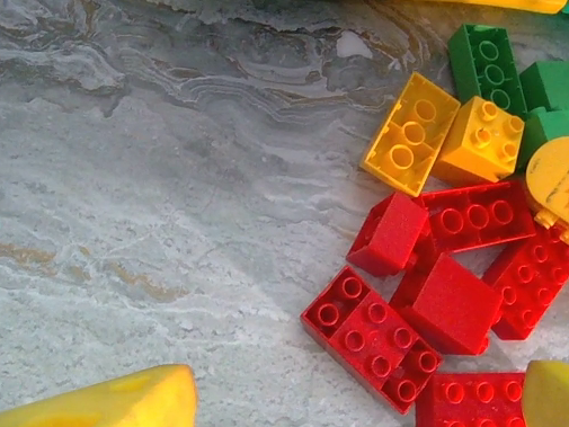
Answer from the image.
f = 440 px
How far does the arm still need to advance before the fingertips are even with the red brick located at (371, 337)? Answer: 0.086 m.
Which way, and how far, should the hand shift sideways to be centered on the red brick located at (371, 337)? Answer: Just about 0.006 m to the right.
